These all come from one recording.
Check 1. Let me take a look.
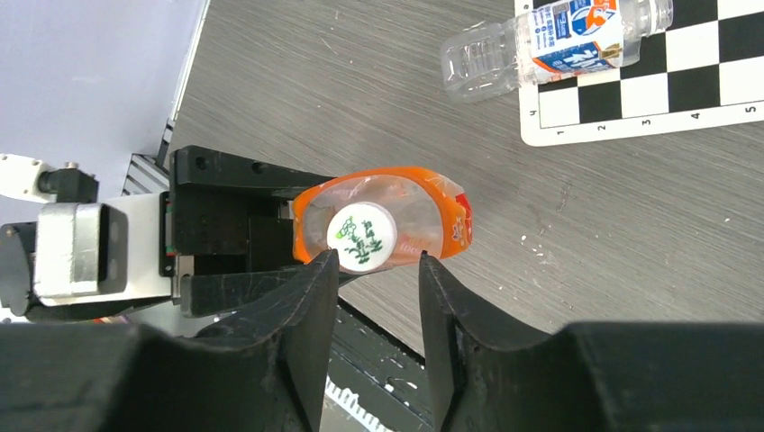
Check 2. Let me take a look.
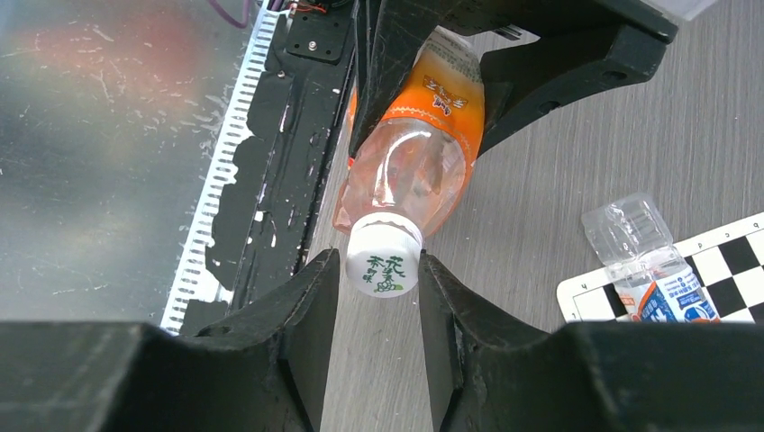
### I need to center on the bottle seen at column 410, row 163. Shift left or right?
right

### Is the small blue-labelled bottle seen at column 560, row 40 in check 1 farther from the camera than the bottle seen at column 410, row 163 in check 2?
Yes.

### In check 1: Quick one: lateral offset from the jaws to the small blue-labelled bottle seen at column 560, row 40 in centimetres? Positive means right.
15.4

